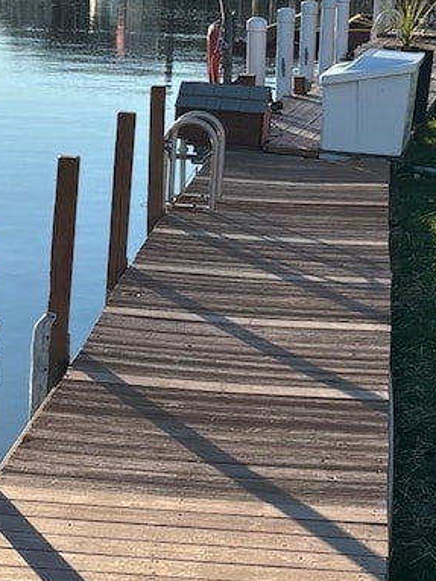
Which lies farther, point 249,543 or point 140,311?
point 140,311

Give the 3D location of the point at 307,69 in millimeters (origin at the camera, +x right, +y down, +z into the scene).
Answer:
(1244, -3068, 20775)

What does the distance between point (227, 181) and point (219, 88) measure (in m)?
1.87

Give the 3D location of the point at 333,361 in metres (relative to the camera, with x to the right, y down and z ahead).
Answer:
(0.59, 0.36, 7.73)

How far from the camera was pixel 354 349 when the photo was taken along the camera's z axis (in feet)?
26.0

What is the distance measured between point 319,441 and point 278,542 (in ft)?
3.80

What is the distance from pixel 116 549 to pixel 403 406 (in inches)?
94.3

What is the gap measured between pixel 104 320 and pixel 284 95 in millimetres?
11110

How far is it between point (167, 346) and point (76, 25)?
40.7 meters

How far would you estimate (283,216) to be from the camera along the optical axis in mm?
11593

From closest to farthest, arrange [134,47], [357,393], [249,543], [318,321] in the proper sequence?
[249,543] < [357,393] < [318,321] < [134,47]

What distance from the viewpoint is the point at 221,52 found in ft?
62.2

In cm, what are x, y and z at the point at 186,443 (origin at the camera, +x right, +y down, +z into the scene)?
(-14, 65, 644)

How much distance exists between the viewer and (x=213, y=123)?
12421mm

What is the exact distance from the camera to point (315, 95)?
64.4 ft

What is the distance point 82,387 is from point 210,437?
0.90 m

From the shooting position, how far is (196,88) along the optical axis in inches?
569

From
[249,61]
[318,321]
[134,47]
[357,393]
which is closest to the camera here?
[357,393]

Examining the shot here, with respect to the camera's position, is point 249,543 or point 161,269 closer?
point 249,543

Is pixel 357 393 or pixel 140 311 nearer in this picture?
pixel 357 393

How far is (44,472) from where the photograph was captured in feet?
19.8

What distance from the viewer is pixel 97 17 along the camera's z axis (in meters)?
51.1

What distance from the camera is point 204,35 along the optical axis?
43.1 meters
